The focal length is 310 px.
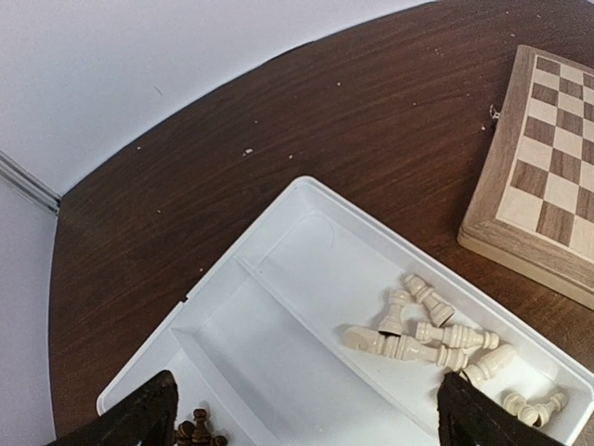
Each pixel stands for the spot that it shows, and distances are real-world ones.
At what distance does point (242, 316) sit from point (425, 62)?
1.169 feet

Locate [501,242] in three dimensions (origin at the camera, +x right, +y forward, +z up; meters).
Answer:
(0.138, 0.191, -0.007)

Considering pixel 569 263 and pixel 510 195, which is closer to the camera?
pixel 569 263

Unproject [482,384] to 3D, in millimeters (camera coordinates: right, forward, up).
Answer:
(115, 165, -99)

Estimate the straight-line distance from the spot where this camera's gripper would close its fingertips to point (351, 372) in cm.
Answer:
12.3

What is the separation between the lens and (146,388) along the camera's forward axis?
0.077 meters

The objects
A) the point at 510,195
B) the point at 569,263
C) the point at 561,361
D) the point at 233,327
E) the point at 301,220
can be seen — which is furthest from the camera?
the point at 301,220

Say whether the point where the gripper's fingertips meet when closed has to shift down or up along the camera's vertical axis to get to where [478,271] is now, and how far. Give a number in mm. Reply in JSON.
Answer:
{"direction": "up", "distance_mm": 23}

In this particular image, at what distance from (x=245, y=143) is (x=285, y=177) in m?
0.081

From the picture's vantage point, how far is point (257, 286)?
0.839ft

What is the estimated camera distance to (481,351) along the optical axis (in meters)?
0.180

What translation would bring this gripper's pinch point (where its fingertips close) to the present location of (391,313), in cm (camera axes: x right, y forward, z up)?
(5.8, 11.3, -0.3)

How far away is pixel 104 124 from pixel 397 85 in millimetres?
456

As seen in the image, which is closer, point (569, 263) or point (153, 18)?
point (569, 263)

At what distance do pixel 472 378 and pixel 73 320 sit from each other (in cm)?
42.3

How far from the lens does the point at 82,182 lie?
450 mm

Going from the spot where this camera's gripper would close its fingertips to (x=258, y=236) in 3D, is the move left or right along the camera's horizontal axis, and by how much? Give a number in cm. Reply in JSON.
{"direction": "left", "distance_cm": 3.8}

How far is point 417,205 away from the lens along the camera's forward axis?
251 mm

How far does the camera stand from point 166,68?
40.4cm

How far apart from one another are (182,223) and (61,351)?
239mm

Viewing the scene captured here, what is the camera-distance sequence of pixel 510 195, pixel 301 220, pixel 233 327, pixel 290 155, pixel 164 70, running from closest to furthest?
1. pixel 510 195
2. pixel 233 327
3. pixel 301 220
4. pixel 290 155
5. pixel 164 70

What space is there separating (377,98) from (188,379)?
0.339m

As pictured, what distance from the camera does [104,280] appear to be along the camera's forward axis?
1.052ft

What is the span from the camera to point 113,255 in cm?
33.4

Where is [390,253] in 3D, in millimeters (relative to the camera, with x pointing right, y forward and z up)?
(61, 221, -15)

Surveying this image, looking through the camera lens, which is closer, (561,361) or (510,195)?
(561,361)

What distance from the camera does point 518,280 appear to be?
19.7 centimetres
